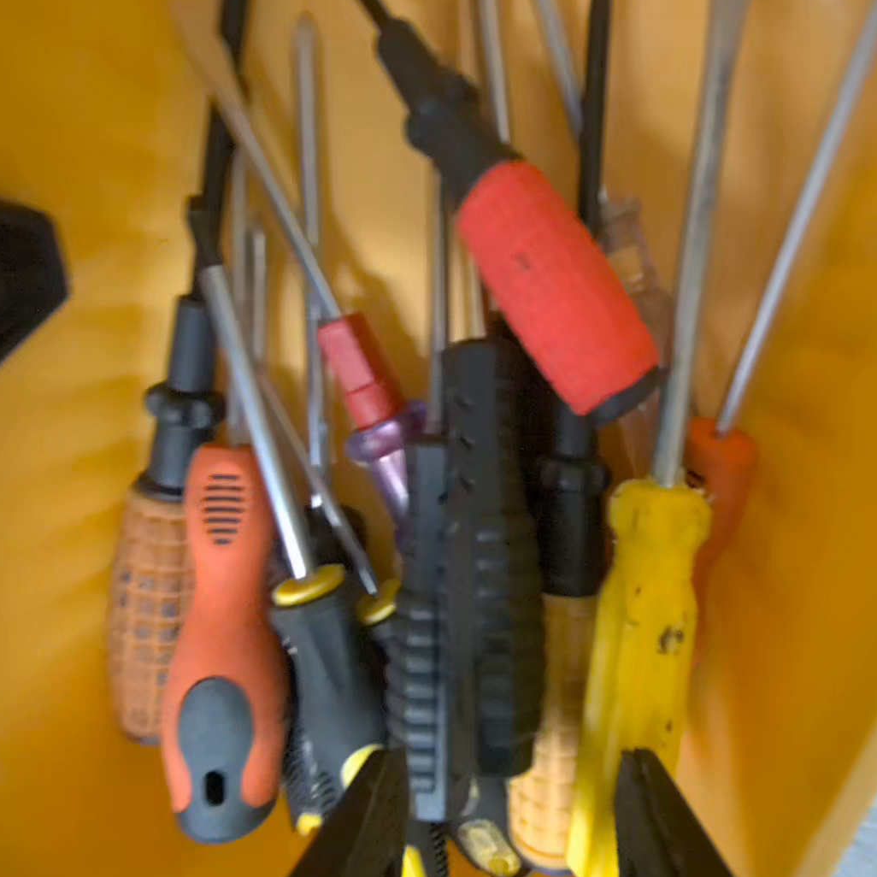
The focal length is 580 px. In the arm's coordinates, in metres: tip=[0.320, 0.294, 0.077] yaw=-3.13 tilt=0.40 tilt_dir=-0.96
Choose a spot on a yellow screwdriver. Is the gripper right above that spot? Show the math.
Yellow screwdriver: pixel (656, 509)
Going straight down, the gripper lands at: (496, 776)
Gap right in the image ≈ 0.024 m
Gap up in the image ≈ 0.041 m
Image right, in the arm's axes = (cos(yaw), sin(yaw)) = (cos(-3.13), sin(-3.13)) = (-1.000, -0.012)
Image up, in the arm's axes = (-sin(yaw), cos(yaw)) = (0.012, -1.000)
Move = gap right × image right + gap up × image up = 0.024 × (-1.000, -0.012) + 0.041 × (0.012, -1.000) = (-0.024, -0.041) m
Target = tip + move = (0.320, 0.294) + (-0.024, -0.041) = (0.296, 0.253) m
Distance to move = √((-0.024)² + (-0.041)²) = 0.048 m
Lined up (within 0.02 m)? 0.048 ≥ 0.02, so no
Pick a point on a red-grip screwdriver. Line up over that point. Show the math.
Red-grip screwdriver: pixel (570, 313)
Going straight down, the gripper lands at: (496, 776)
Gap right in the image ≈ 0.010 m
Gap up in the image ≈ 0.072 m
Image right, in the arm's axes = (cos(yaw), sin(yaw)) = (cos(-3.13), sin(-3.13)) = (-1.000, -0.012)
Image up, in the arm's axes = (-sin(yaw), cos(yaw)) = (0.012, -1.000)
Move = gap right × image right + gap up × image up = 0.010 × (-1.000, -0.012) + 0.072 × (0.012, -1.000) = (-0.009, -0.072) m
Target = tip + move = (0.320, 0.294) + (-0.009, -0.072) = (0.311, 0.222) m
Distance to move = √((-0.009)² + (-0.072)²) = 0.073 m
Lined up before the move (within 0.02 m)? 0.073 ≥ 0.02, so no
